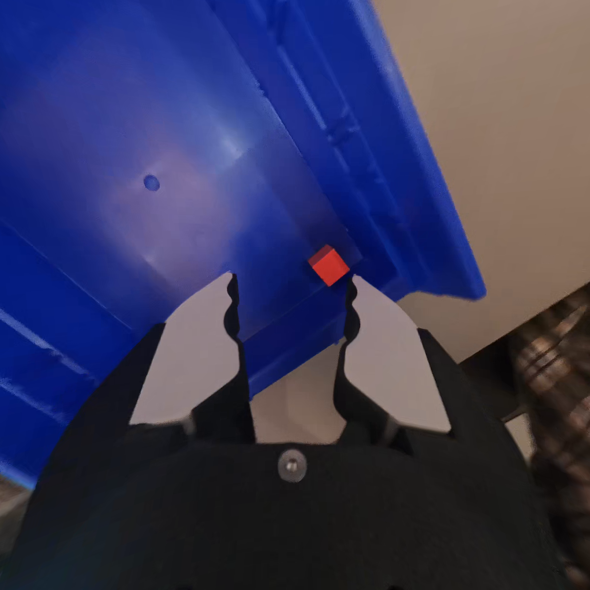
Q: distance camera the surface at (78,89)
Roughly is fine. Answer in a sentence.
A: The camera is 14 cm from the surface at (78,89).
Q: Give me the depth of the surface at (563,177). Roughly is fine. Tell me briefly.
A: 20 cm, roughly.
Q: From where this photo was taken, how far away is the surface at (438,383)? Roughly is fine. Answer in a sentence.
A: Its depth is about 7 cm.
Q: What's the depth of the surface at (503,407) in this frame? Roughly is fine. Tell me briefly.
A: Somewhere near 39 cm.
